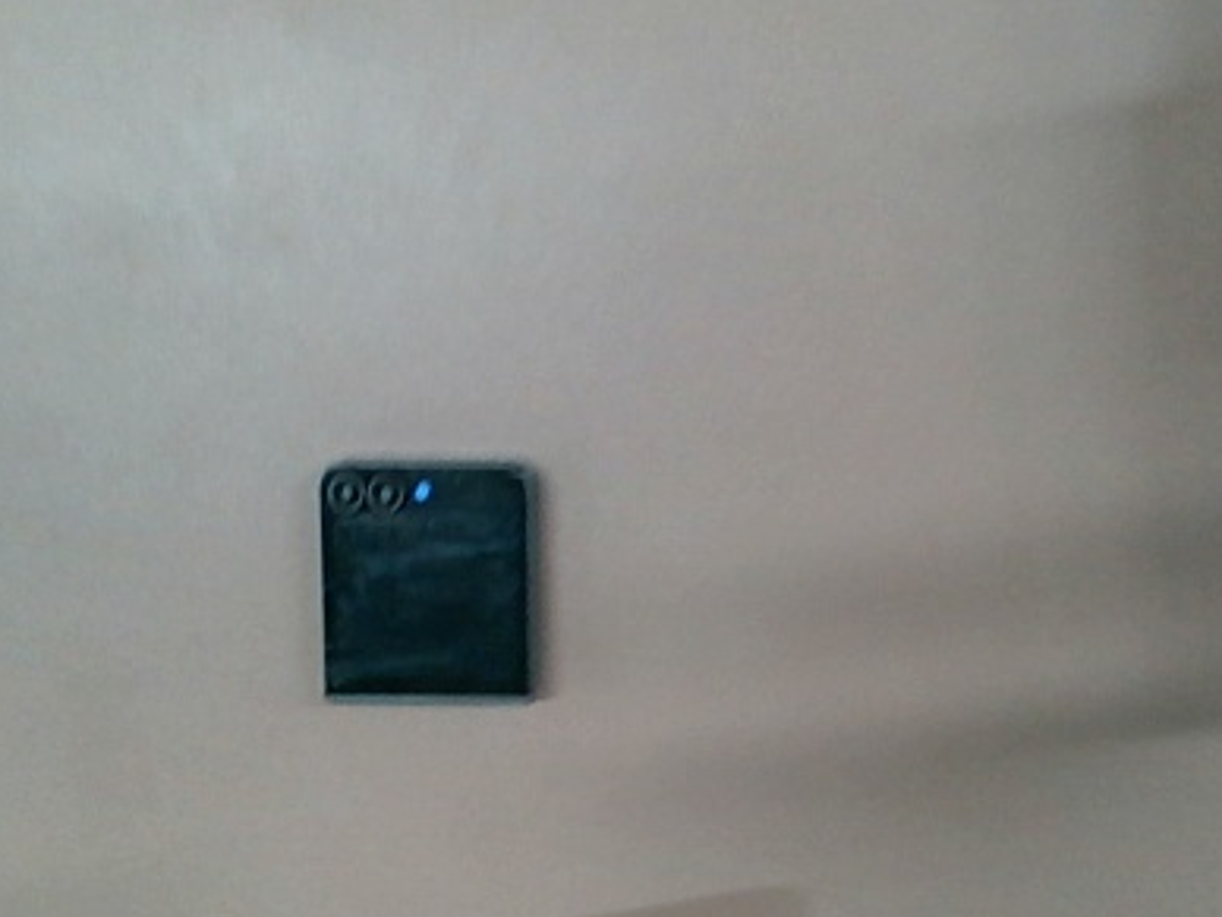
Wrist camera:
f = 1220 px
What's the distance to the black flip phone located at [429, 546] from the camera position?
41.7 cm
Determine whether the black flip phone located at [429, 546] is narrower than 17 cm.
yes
